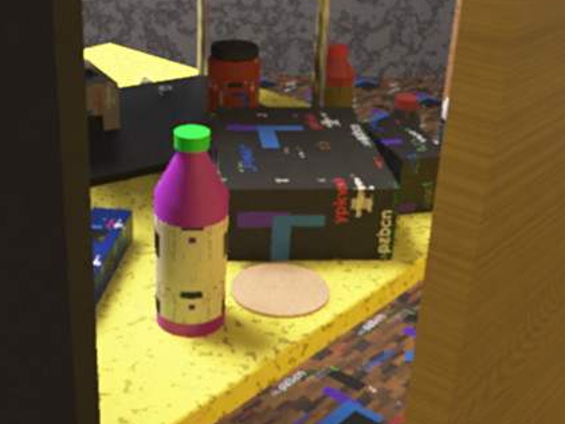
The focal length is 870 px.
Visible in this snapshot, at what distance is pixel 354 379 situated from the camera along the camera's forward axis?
2256mm

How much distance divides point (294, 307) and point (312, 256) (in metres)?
0.103

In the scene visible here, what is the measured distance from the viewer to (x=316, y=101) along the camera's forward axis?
1223mm

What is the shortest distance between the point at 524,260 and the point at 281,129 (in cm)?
67.8

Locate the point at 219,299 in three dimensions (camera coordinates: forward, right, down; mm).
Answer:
(790, -57, 80)

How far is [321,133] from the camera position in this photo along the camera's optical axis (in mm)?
1038

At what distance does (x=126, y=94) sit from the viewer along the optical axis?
1358 millimetres

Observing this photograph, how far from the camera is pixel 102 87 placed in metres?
1.183

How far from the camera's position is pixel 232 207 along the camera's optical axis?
0.891 m

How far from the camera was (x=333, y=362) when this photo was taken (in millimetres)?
2313

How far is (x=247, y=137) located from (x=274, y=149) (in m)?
0.046

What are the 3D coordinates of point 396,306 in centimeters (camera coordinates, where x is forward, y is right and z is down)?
(258.4, 33.3, 27.7)

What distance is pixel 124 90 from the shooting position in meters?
1.375

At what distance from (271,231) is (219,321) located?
14.2cm

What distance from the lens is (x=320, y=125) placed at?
3.485 feet

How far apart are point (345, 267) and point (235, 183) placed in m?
0.147

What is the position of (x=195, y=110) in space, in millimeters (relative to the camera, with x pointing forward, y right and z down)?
(1305, -131, -153)
